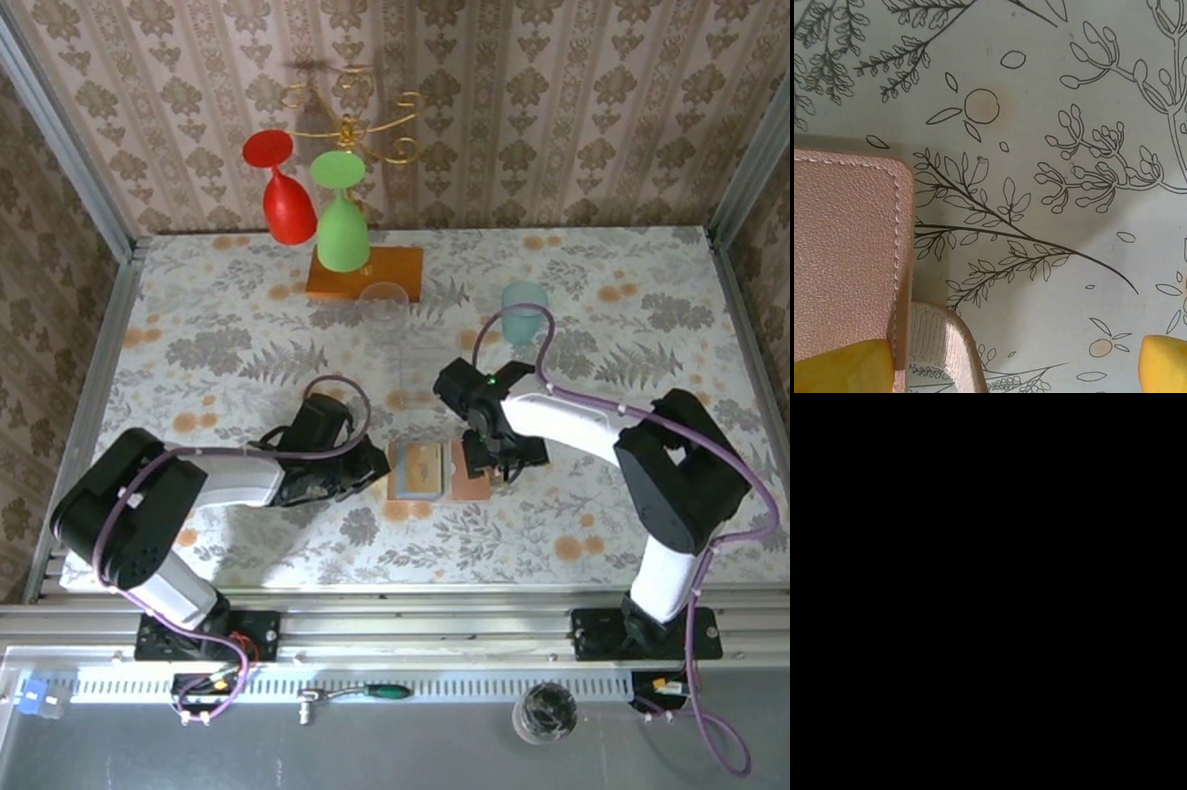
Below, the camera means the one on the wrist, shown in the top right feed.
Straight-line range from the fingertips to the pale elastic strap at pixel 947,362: 26 mm.
